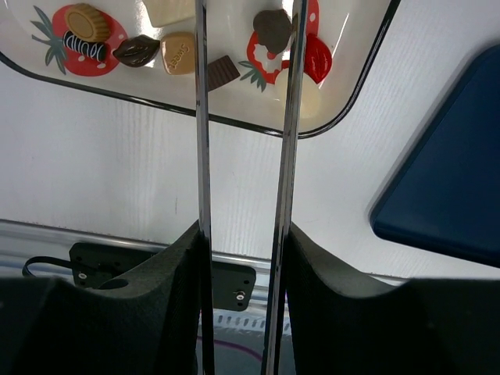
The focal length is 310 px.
Query: how far r the fingers from the chocolate near 137,50
Result: 15 cm
Query: Relative to the gripper, how far over to the left or right is the red strawberry prints near 308,55?
Result: Right: 4 cm
